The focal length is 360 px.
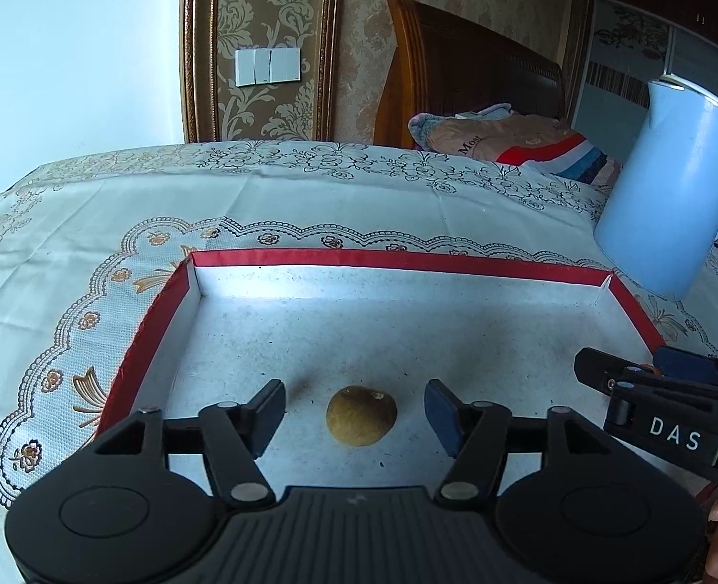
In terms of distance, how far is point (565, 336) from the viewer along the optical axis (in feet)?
0.724

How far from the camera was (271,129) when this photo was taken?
81.5 centimetres

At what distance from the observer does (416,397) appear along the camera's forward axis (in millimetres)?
179

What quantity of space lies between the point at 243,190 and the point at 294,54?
606 mm

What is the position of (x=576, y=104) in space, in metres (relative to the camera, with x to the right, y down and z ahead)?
(2.100, -1.826, 2.642)

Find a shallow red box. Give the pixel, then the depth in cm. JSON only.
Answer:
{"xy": [398, 260], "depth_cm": 22.0}

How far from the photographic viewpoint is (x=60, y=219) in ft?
0.957

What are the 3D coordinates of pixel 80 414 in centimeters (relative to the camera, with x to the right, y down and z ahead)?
(-15.2, 6.6, 14.3)

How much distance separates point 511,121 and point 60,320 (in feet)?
4.762

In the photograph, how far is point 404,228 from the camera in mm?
316

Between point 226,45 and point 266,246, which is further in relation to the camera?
point 226,45

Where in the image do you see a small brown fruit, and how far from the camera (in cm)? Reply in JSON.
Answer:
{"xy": [362, 416], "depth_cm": 14.5}

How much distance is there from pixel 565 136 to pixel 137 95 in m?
1.653

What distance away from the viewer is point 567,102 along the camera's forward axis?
7.280ft

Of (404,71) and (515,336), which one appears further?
(404,71)

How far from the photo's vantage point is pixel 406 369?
0.631ft

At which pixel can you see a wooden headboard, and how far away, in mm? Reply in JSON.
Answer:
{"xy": [469, 83], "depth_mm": 1151}

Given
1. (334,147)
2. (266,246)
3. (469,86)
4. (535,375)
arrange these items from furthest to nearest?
(469,86), (334,147), (266,246), (535,375)

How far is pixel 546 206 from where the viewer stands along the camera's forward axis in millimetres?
404

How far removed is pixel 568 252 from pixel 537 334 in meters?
0.156
